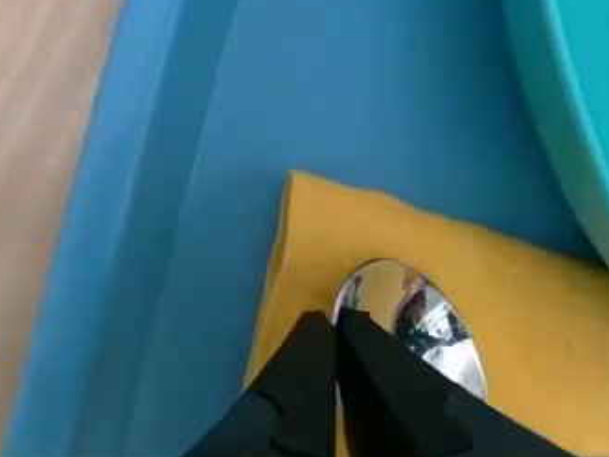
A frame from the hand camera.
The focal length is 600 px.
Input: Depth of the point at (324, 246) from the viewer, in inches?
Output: Its depth is about 5 in.
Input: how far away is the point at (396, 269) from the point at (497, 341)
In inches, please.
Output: About 1 in.
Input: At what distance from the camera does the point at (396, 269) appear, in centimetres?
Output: It's roughly 12 cm from the lens.
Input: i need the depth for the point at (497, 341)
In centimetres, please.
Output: Somewhere near 13 cm.
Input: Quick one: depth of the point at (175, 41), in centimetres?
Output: Maybe 9 cm.
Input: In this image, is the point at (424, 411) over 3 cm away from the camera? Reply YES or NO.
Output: YES
